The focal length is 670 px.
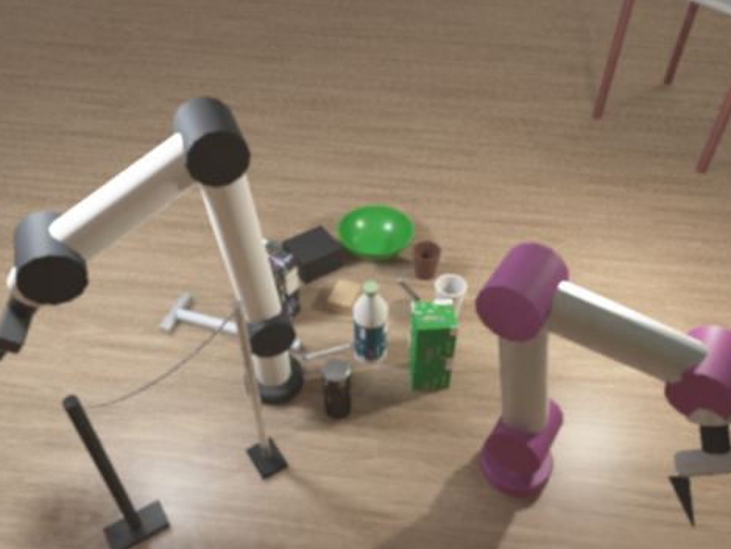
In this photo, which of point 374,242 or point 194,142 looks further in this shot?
point 374,242

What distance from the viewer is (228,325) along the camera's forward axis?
146.6cm

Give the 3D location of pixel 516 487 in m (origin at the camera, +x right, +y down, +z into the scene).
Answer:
(0.270, 0.379, 1.170)

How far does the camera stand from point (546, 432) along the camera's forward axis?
1.116m

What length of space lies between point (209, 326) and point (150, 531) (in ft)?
1.551

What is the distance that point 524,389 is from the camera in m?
1.038

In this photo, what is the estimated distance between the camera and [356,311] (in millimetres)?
1333

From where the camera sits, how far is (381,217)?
1728mm

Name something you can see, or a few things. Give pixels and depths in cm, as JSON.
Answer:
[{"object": "cup", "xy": [426, 259], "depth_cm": 154.5}, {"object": "bottle", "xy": [370, 326], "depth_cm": 133.2}, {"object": "bowl", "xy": [374, 231], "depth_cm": 172.7}, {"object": "can", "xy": [337, 389], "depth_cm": 124.1}]

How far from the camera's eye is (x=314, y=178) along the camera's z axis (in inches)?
75.15

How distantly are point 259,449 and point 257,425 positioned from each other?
11.5 cm

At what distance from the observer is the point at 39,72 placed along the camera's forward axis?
236.1 centimetres

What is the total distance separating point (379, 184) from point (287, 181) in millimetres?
260

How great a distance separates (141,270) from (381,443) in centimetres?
75.4

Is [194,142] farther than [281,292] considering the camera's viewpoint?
No

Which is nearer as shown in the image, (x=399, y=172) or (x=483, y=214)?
(x=483, y=214)

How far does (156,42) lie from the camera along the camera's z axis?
253.4cm

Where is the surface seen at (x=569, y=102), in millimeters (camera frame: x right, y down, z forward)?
(681, -573, 2228)
